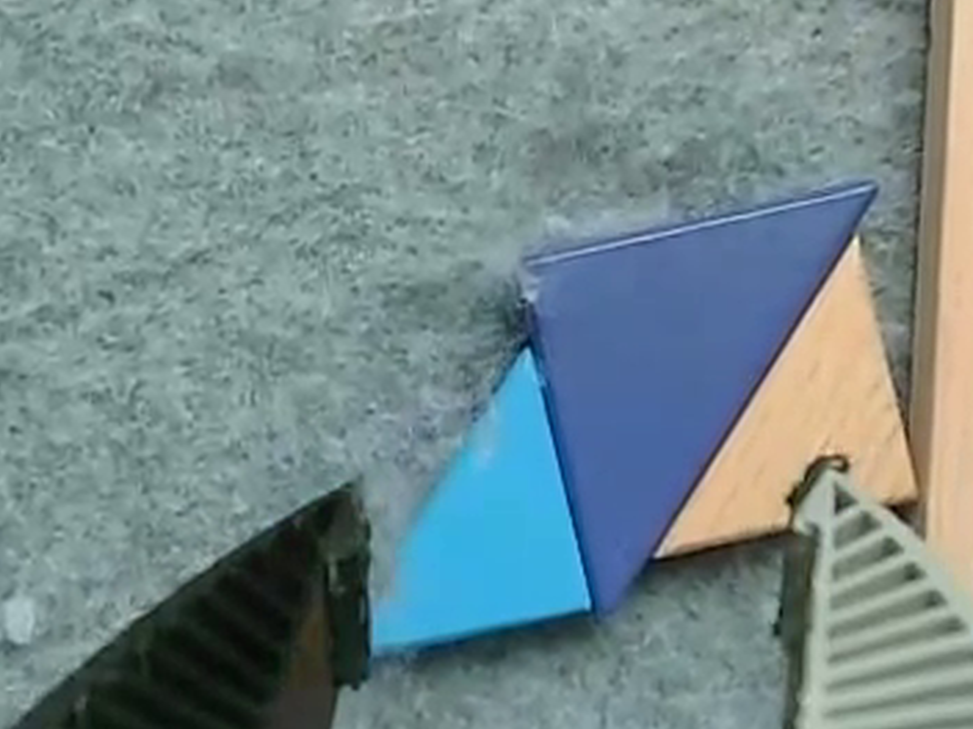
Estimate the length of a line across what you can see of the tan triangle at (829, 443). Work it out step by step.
Physical span ≈ 2.4 cm
Edges: (752, 395), (914, 497)
Span in the image = √((914 - 752)² + (497 - 395)²) = 191 px
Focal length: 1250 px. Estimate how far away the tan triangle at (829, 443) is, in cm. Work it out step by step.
Depth = focal length · physical span / span in the image = 1250 · 2.4 / 191 = 15.7 cm
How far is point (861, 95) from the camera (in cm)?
16.9
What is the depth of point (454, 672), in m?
0.166
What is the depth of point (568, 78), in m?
0.170
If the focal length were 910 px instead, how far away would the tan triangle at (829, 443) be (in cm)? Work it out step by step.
Depth = focal length · physical span / span in the image = 910 · 2.4 / 191 = 11.4 cm
